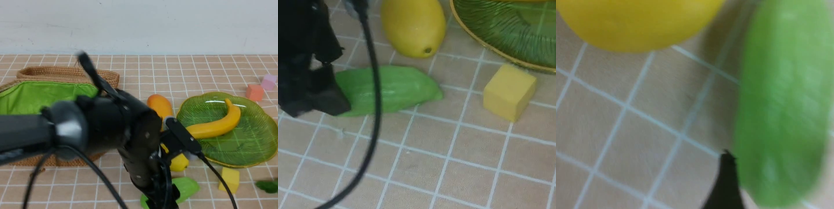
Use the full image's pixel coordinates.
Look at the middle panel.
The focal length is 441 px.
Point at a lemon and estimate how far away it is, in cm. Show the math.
Location: (413, 19)
Endpoints: (383, 31), (443, 11)
Size in the image = √((443 - 383)² + (31 - 11)²) = 63 px
Physical size ≈ 6.5 cm
Distance from the camera = focal length × physical size / size in the image = 441 × 6.5 / 63 = 45.5 cm
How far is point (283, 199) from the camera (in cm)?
44.6
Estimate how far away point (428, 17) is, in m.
0.45
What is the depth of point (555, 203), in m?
0.39
